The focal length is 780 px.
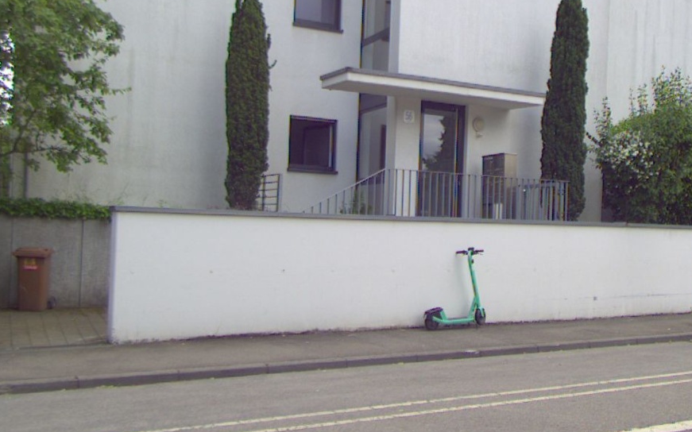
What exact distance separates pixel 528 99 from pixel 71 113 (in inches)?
333

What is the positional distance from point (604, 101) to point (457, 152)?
6.07 meters

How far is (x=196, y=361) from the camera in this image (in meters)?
8.67

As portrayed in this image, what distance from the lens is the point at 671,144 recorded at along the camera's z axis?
1502 centimetres

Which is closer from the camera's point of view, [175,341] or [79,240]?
[175,341]

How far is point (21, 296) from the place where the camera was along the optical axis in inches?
469

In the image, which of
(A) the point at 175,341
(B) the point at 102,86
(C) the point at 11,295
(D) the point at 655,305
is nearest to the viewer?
(A) the point at 175,341

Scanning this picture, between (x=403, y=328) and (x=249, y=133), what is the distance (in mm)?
5102

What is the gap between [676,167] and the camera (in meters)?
15.0

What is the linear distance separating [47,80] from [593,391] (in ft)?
30.0

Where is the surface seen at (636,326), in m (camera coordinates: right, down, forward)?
(4.63, 1.69, 12.11)

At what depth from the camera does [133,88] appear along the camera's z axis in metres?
15.0

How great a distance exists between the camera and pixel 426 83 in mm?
13947

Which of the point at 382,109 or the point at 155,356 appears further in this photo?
the point at 382,109

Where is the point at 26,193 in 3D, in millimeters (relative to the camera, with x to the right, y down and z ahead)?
(-5617, -380, 14298)

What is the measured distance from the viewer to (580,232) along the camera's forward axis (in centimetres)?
1340

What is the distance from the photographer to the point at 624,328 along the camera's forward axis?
39.2ft

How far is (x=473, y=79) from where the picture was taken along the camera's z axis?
14237mm

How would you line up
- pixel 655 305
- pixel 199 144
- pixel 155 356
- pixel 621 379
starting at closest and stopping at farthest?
pixel 621 379, pixel 155 356, pixel 655 305, pixel 199 144

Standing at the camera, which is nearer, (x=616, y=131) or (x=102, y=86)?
(x=102, y=86)

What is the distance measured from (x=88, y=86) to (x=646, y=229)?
1056 centimetres

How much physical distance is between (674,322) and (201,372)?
327 inches

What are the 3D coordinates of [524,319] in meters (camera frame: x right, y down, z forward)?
(2.90, 1.61, 12.43)
